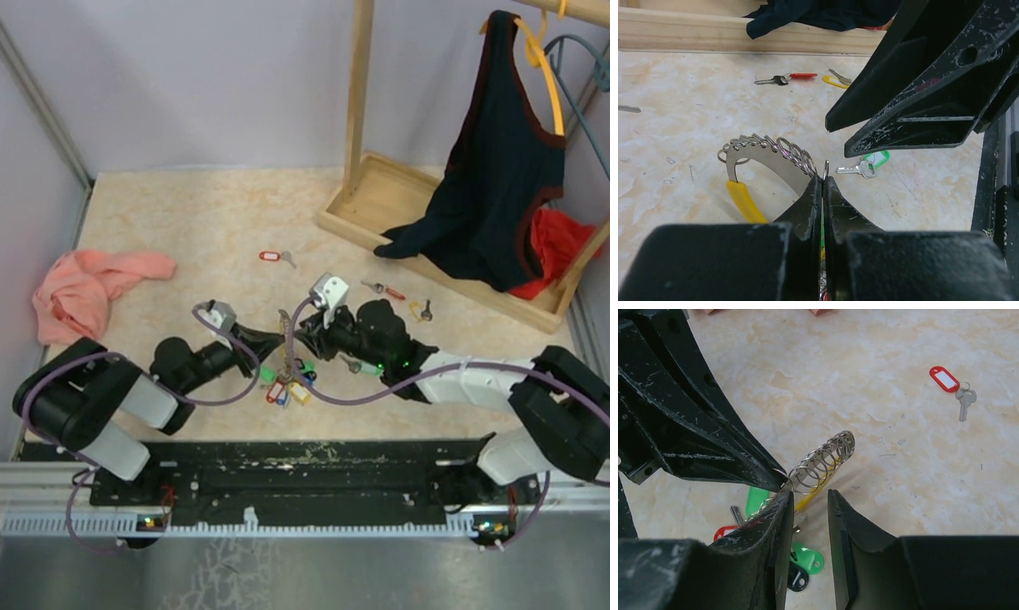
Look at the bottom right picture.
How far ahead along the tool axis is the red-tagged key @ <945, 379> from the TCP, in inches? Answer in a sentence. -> The forward offset of the red-tagged key @ <945, 379> from the gripper's fingertips along the approach axis is 8.4 in.
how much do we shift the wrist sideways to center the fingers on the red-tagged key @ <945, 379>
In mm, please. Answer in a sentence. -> The lateral shift required before the jaws line up with the red-tagged key @ <945, 379> is 175 mm right.
